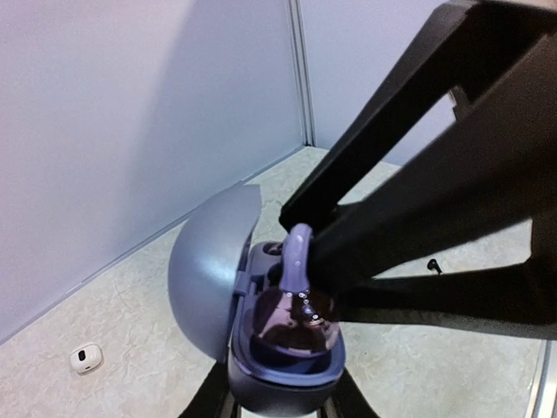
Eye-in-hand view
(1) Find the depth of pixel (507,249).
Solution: 43.5cm
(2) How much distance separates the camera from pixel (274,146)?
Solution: 87.5cm
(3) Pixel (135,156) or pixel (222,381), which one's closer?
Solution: pixel (222,381)
